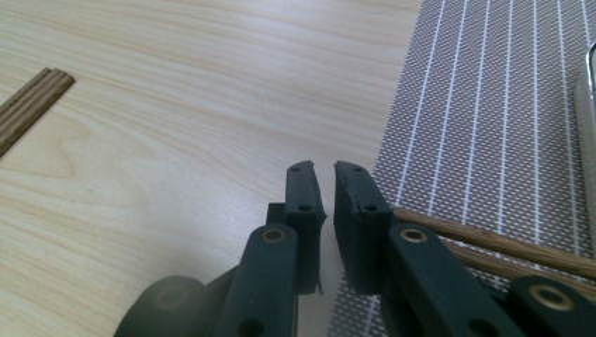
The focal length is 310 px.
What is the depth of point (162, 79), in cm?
16.7
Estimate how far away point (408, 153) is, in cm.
13.3
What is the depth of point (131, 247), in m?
0.12
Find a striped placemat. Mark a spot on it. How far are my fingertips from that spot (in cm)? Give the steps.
Where the fingertips would meet: pixel (321, 186), depth ≈ 11.2 cm
Striped placemat: pixel (478, 166), depth ≈ 12.8 cm
Forward = object depth − fingertip depth = 12.8 − 11.2 = 1.6 cm
Right of the fingertips ≈ 6.7 cm
Down from the fingertips ≈ -0.7 cm
Total distance = √(forward² + right² + down²) = √(1.6² + 6.7² + (-0.7)²) = 6.9 cm
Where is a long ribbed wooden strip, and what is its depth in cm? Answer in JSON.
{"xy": [547, 256], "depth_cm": 8.6}
